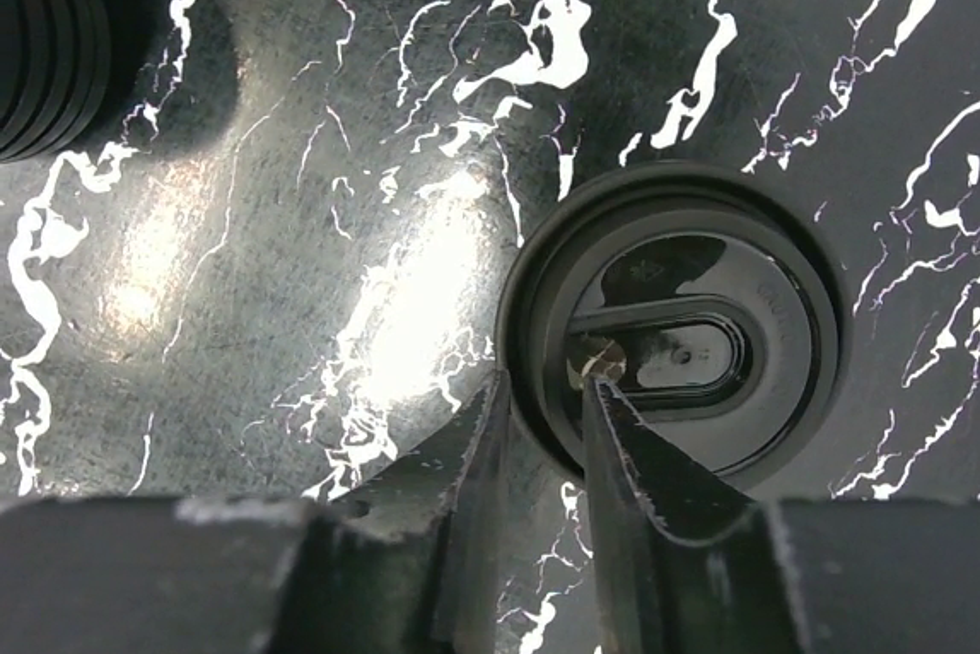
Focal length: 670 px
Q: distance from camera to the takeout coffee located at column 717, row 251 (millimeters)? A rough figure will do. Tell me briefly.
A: 153 mm, roughly.
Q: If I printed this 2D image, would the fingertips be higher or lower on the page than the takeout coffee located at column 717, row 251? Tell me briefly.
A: In the 2D image, the fingertips appear lower than the takeout coffee located at column 717, row 251.
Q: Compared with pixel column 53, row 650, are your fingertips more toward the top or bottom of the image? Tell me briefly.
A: The fingertips are nearer the top of the image than pixel column 53, row 650.
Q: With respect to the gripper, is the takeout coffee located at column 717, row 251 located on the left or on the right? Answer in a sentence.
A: That's right.
